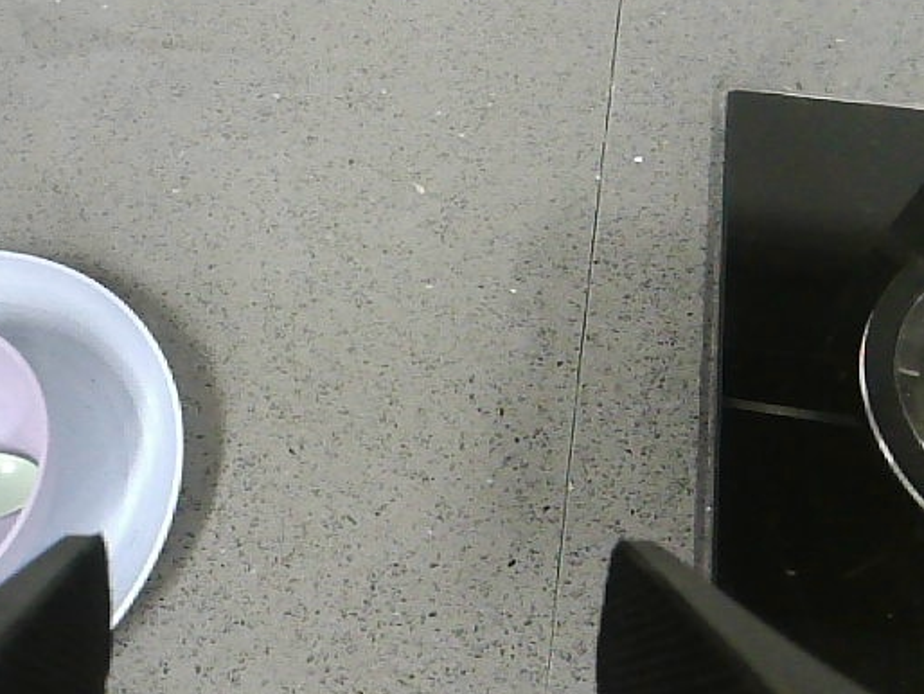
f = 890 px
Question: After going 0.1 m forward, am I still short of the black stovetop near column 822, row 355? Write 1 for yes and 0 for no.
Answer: 1

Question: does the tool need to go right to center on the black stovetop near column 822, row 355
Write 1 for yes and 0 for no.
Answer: 1

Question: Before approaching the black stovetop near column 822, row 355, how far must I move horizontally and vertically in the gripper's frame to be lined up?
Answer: right by 0.210 m and down by 0.064 m

